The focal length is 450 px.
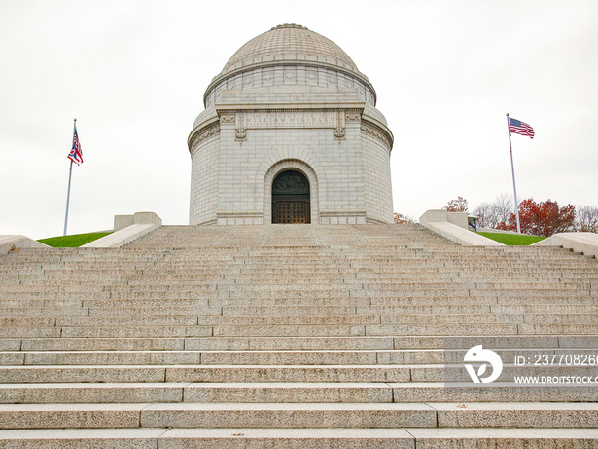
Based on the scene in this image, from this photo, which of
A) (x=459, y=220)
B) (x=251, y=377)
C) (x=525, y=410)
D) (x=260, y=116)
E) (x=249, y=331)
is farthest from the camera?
(x=260, y=116)

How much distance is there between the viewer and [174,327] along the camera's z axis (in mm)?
6538

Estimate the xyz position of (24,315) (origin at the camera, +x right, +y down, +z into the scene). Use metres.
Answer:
(-4.60, 1.52, 7.46)

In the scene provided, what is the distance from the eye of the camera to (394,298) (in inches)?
306

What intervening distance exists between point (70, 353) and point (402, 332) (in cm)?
445

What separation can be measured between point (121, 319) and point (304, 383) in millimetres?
3466

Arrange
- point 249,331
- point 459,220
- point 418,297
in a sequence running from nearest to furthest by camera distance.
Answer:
point 249,331 < point 418,297 < point 459,220

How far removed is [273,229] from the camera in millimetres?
16127

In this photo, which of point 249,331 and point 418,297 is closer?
point 249,331

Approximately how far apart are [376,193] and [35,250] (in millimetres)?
21132

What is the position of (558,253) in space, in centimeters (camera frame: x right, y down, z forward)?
(674, 76, 1181)

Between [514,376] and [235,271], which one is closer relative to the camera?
[514,376]

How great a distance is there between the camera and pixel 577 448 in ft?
12.5

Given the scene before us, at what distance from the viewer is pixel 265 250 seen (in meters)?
11.8

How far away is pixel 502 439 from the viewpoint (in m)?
3.83

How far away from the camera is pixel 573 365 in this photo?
5.21 meters

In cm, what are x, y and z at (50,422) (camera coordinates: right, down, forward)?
(-236, 187, 422)

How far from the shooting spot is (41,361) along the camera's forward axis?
18.3 ft

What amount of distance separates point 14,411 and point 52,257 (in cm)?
808

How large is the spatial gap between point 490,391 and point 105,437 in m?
3.77

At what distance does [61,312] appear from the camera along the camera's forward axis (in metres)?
7.49

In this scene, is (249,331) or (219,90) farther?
(219,90)

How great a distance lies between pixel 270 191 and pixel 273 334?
688 inches
